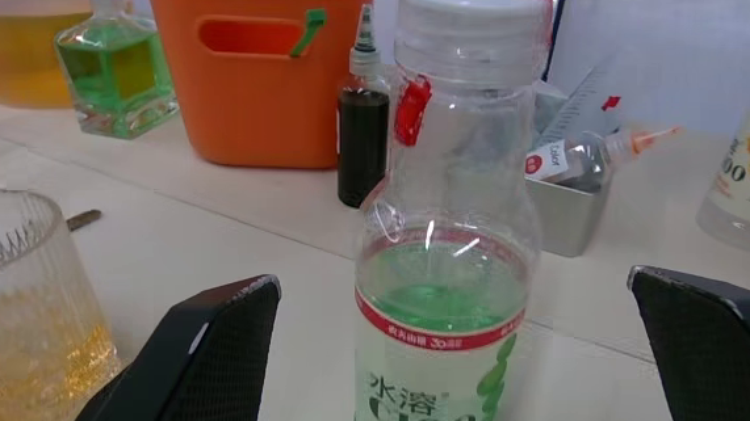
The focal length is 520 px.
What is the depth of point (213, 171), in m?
0.44
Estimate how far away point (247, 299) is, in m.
0.08
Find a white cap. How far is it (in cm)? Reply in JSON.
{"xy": [468, 29], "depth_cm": 11.6}
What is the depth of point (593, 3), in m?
0.68
